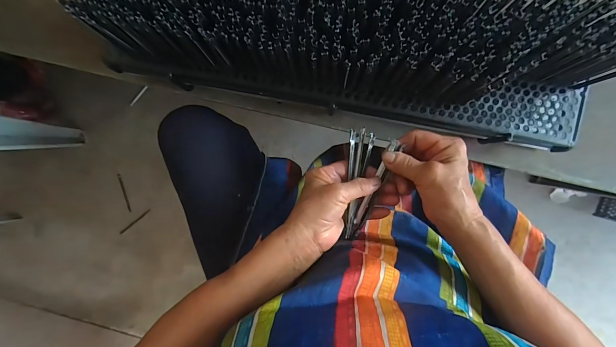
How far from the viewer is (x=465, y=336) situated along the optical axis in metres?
0.20

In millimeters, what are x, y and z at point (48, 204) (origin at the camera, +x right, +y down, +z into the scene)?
(-901, 109, 1037)

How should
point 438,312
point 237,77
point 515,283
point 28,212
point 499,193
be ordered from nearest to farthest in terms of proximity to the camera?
point 438,312 < point 515,283 < point 237,77 < point 499,193 < point 28,212

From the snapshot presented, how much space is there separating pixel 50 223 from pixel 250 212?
1065 mm

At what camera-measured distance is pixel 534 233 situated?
1.350ft

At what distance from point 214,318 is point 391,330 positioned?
0.17 metres

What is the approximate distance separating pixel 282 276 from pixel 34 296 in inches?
50.72

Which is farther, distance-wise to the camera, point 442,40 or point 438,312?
point 442,40

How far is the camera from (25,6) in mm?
464

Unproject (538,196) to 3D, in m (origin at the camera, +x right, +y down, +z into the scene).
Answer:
(0.738, 0.073, 0.958)

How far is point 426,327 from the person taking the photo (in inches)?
8.52

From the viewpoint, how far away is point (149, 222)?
1.05 meters

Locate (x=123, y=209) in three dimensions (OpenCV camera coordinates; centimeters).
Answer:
(-63.3, 12.2, 102.6)

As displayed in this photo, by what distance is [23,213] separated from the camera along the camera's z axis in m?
1.08

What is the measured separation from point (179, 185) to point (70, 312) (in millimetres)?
1093

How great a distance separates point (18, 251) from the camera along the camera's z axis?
107.5 cm

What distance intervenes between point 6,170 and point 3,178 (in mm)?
30

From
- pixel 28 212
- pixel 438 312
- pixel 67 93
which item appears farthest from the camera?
pixel 28 212

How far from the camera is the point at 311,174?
352mm

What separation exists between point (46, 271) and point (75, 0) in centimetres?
122.1

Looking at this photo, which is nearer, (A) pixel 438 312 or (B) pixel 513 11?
(A) pixel 438 312

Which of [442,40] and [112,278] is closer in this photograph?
[442,40]

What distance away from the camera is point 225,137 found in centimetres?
46.3
